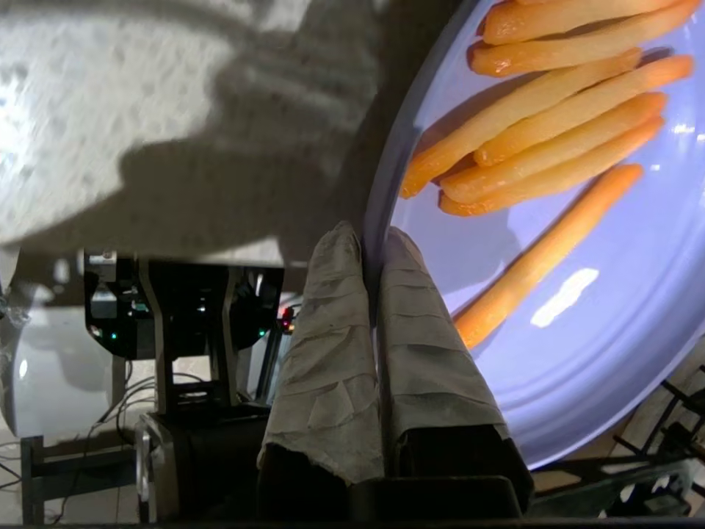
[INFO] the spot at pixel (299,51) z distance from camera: 0.136 metres
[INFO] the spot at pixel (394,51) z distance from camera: 0.150 metres
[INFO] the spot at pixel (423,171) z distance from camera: 0.156 metres
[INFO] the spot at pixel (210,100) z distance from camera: 0.129 metres
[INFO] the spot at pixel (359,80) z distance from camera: 0.148 metres
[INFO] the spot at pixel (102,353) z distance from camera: 0.860 metres
